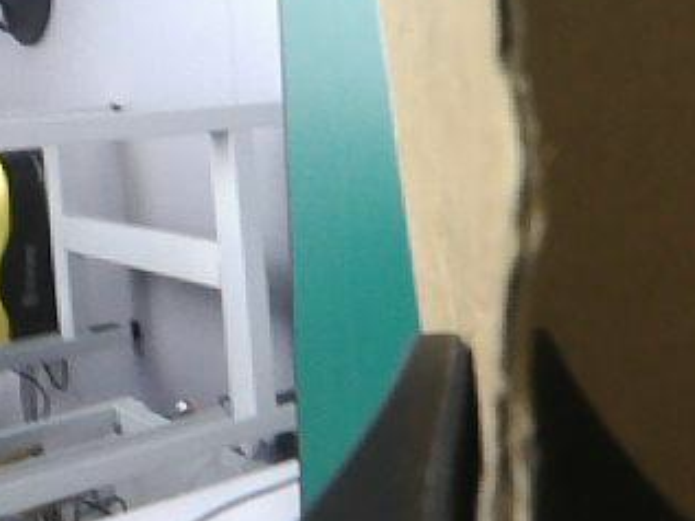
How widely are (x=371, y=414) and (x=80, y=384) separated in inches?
131.98

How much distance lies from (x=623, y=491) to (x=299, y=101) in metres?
0.465

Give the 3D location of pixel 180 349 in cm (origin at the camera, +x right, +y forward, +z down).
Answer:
(-44.4, 307.2, 23.3)

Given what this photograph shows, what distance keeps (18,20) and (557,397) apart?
379.8 centimetres

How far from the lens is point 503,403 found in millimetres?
101

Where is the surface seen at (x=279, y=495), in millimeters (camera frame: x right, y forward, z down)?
(-100, 1758, 358)

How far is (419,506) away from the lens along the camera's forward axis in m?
0.084

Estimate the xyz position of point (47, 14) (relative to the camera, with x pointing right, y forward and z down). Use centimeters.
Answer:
(-92.7, 344.6, -77.2)

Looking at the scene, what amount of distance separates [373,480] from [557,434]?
1.6cm

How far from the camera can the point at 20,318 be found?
12.262 ft

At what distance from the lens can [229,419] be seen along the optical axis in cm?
226.9

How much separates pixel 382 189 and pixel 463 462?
0.393 metres

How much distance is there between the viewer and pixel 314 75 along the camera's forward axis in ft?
1.708

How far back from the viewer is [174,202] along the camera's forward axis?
300.7 centimetres

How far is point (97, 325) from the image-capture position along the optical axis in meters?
3.591

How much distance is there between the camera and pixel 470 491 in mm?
97

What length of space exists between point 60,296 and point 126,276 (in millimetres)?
371

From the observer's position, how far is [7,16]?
3709 millimetres
